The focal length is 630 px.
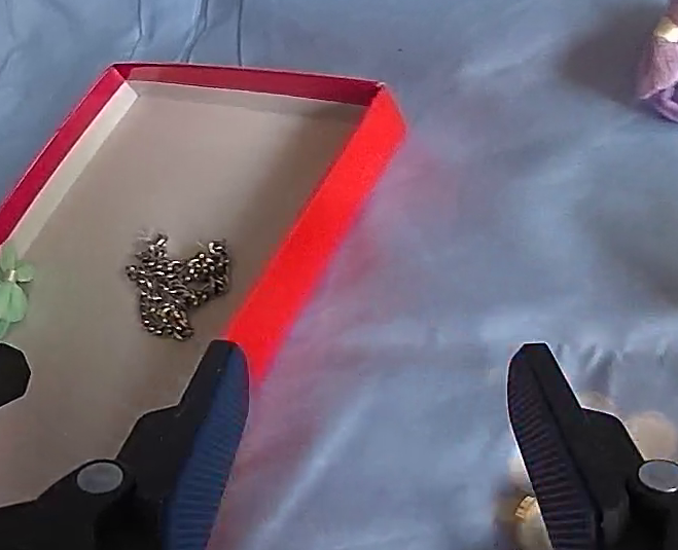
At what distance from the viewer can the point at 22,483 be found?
250 mm

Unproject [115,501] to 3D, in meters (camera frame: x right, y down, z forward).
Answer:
(-0.030, 0.031, 0.077)

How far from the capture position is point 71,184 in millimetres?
354

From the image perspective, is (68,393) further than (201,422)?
Yes

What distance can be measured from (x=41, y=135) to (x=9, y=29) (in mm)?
210

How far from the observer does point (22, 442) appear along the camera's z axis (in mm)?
263

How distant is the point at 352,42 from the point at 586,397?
0.198 meters

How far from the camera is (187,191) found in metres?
0.298

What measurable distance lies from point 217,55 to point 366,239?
0.198 m

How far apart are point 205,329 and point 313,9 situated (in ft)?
0.582

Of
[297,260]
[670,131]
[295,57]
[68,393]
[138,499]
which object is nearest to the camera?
[138,499]

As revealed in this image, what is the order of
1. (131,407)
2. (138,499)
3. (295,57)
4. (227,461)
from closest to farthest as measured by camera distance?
(138,499) < (227,461) < (131,407) < (295,57)

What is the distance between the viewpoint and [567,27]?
0.217 m

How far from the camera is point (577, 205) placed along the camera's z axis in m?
0.192

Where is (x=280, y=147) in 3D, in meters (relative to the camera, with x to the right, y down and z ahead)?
(-0.027, -0.057, 0.280)

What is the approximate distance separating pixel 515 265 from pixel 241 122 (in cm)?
16.8

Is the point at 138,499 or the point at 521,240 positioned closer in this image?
the point at 138,499

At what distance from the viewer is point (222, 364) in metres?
0.111

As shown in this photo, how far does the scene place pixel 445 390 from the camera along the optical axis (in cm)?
18.5

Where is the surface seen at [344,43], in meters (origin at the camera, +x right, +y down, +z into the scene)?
(0.002, -0.110, 0.288)

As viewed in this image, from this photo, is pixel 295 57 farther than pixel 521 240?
Yes

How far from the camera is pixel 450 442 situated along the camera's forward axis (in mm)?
176

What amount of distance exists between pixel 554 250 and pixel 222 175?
16.4 centimetres
